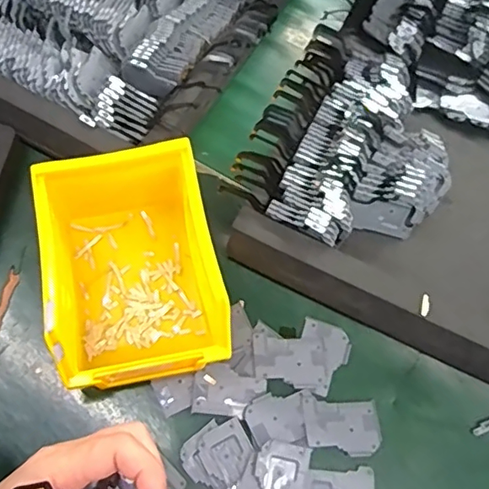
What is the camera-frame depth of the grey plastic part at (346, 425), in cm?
34.1
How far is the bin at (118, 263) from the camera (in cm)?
34.8
